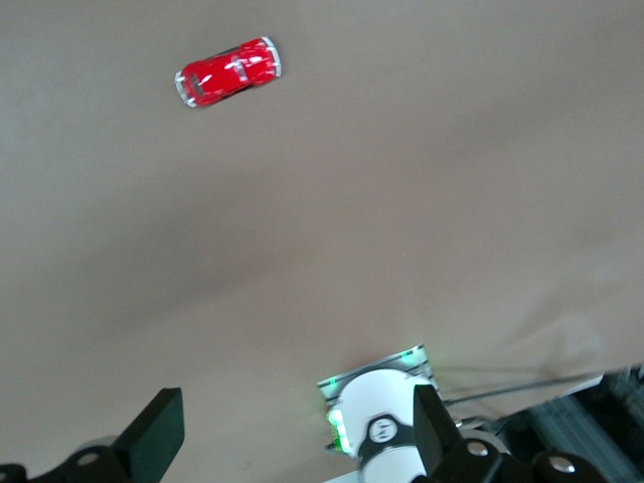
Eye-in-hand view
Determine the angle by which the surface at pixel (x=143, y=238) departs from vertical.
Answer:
90 deg
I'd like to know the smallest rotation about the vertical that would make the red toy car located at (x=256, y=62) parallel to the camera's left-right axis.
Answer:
20 deg
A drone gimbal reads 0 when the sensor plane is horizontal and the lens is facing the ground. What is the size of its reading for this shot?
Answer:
26 deg
